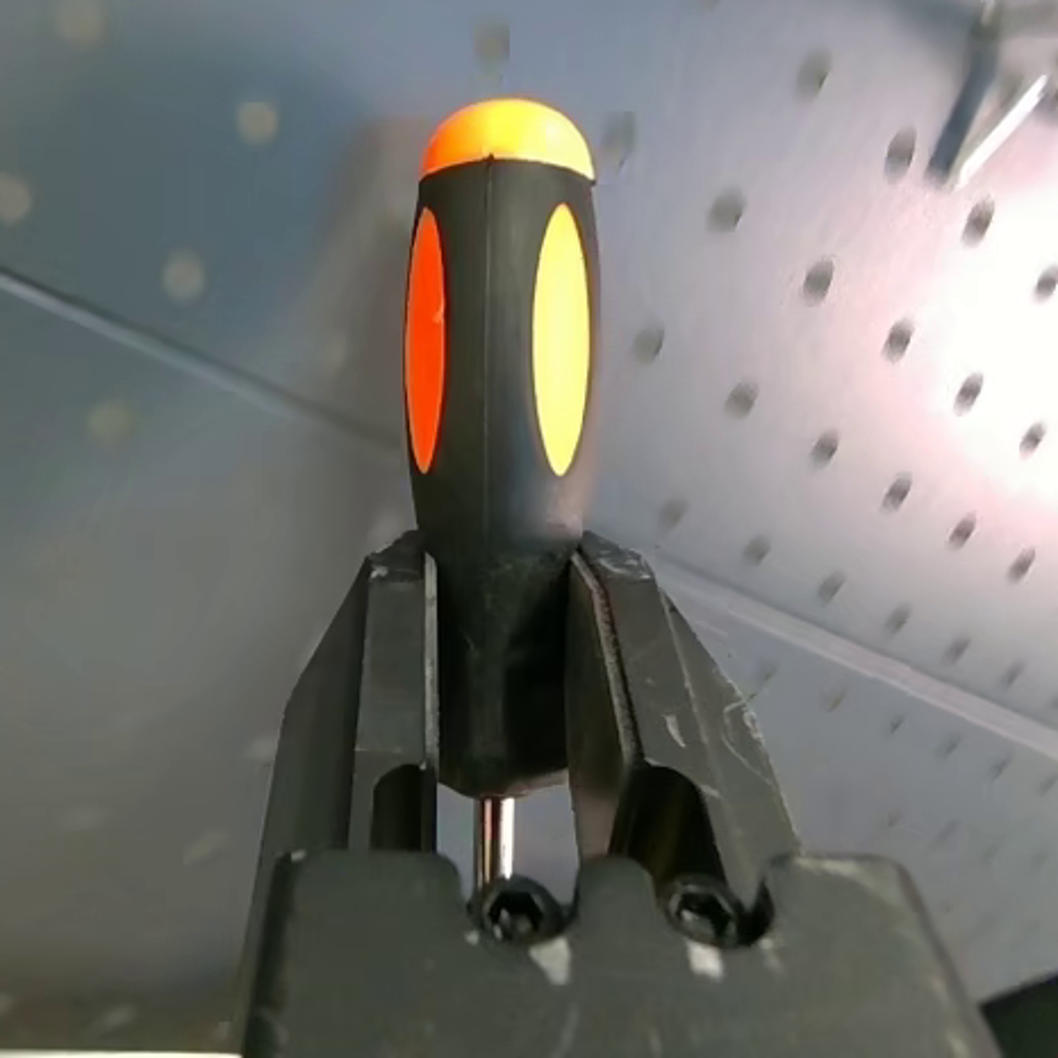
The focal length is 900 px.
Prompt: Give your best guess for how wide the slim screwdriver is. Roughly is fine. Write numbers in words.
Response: Two centimetres.

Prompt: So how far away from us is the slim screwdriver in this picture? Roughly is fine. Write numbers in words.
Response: Eleven centimetres.

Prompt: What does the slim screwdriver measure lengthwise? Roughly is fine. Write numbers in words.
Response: Eight centimetres.

